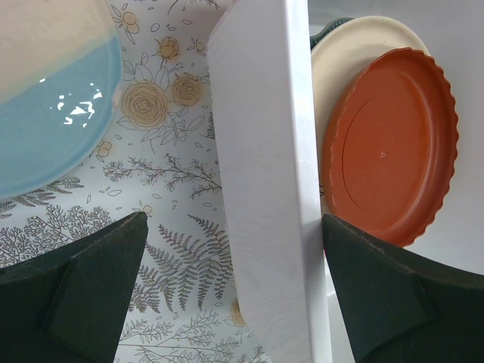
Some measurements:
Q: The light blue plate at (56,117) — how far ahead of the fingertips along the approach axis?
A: approx. 0.10 metres
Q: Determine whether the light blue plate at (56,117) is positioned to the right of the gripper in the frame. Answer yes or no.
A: no
